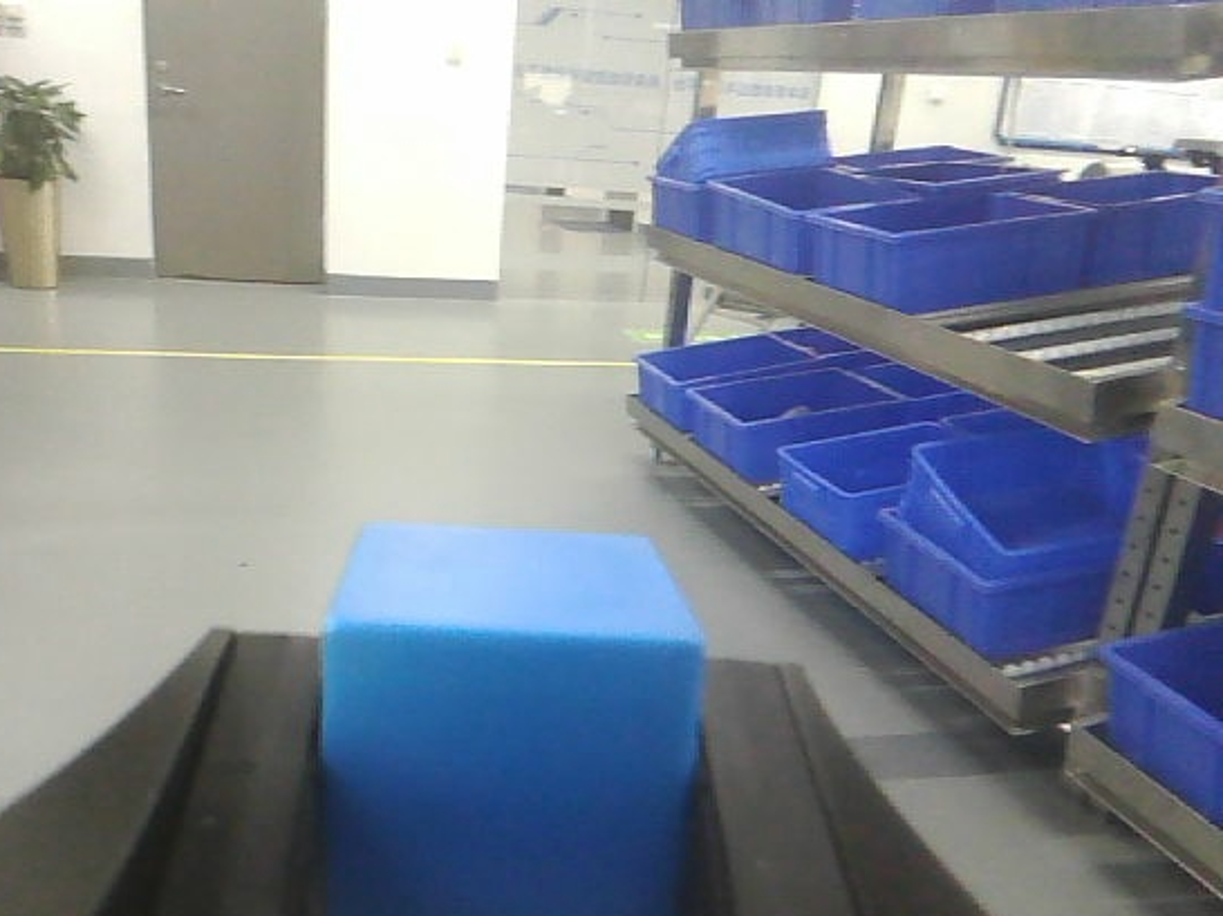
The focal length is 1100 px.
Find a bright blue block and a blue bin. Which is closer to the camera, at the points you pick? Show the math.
Bright blue block: at (514, 673), depth ≈ 9.1 cm
Blue bin: at (937, 251), depth ≈ 211.3 cm
Comparison: 9.1 < 211.3
Closer: bright blue block
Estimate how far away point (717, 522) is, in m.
3.01
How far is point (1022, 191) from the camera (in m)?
2.44
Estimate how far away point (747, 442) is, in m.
2.66
